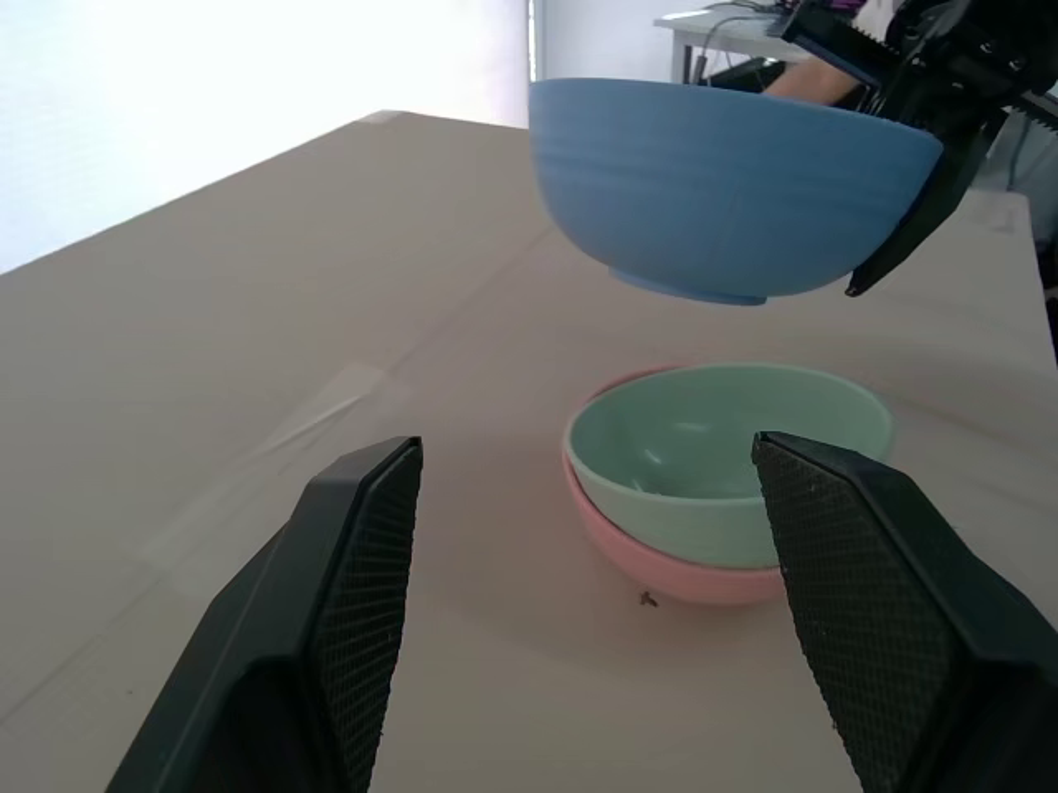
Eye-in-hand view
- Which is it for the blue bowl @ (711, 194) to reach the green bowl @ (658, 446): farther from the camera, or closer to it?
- Farther.
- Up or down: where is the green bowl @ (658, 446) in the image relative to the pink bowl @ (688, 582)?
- Up.
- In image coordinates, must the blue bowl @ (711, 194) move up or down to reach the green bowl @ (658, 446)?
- Down.
